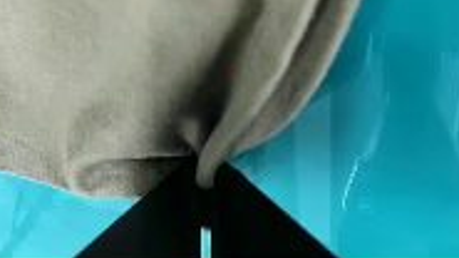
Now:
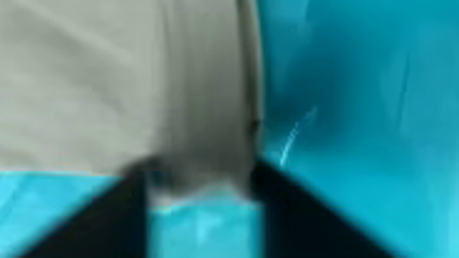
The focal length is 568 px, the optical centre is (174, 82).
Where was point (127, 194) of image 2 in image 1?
on the gripper
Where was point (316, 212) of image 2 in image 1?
on the gripper
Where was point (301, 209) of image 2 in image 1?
on the gripper
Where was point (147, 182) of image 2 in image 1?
on the gripper
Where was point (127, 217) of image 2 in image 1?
on the gripper
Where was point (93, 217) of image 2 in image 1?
on the gripper
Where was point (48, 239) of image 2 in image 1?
on the gripper
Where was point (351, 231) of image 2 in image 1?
on the gripper
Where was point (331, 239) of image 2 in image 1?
on the gripper
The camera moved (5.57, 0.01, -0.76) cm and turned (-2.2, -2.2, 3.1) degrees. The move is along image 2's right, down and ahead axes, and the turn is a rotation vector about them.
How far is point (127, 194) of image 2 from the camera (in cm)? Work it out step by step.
Match in image 1: it moves with the camera, so can't triangulate
Depth by eye: about 13.6 cm
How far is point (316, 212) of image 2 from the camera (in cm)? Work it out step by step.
Match in image 1: it moves with the camera, so can't triangulate
Depth by eye: about 12.3 cm
